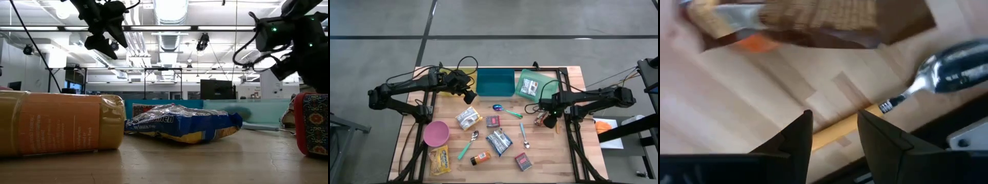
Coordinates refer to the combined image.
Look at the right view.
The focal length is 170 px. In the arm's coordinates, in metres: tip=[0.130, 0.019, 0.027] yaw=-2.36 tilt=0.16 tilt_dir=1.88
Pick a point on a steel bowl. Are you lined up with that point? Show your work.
Steel bowl: pixel (954, 66)
Going straight down, the gripper lands at: (839, 90)
Gap right in the picture ~ 0.079 m
Gap up in the picture ~ 0.029 m
Picture right, in the arm's axes = (cos(yaw), sin(yaw)) = (cos(-2.36), sin(-2.36)) = (-0.710, -0.704)
Picture up, in the arm's axes = (-sin(yaw), cos(yaw)) = (0.704, -0.710)
Move = gap right * picture right + gap up * picture up = 0.079 * (-0.710, -0.704) + 0.029 * (0.704, -0.710) = (-0.036, -0.076) m
Goal = tip + move = (0.130, 0.019) + (-0.036, -0.076) = (0.094, -0.057) m
Length of the move = sqrt((-0.036)**2 + (-0.076)**2) = 0.084 m
Lined up (within 0.02 m)? 0.084 >= 0.02, so no
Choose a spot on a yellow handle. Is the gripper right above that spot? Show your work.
Yellow handle: pixel (839, 130)
Going straight down, the gripper lands at: (839, 90)
Gap right in the picture ~ 0.003 m
Gap up in the picture ~ -0.040 m
Picture right, in the arm's axes = (cos(yaw), sin(yaw)) = (cos(-2.36), sin(-2.36)) = (-0.710, -0.704)
Picture up, in the arm's axes = (-sin(yaw), cos(yaw)) = (0.704, -0.710)
Move = gap right * picture right + gap up * picture up = 0.003 * (-0.710, -0.704) + (-0.040) * (0.704, -0.710) = (-0.030, 0.026) m
Goal = tip + move = (0.130, 0.019) + (-0.030, 0.026) = (0.100, 0.045) m
Length of the move = sqrt((-0.030)**2 + 0.026**2) = 0.040 m
Lined up (within 0.02 m)? 0.040 >= 0.02, so no
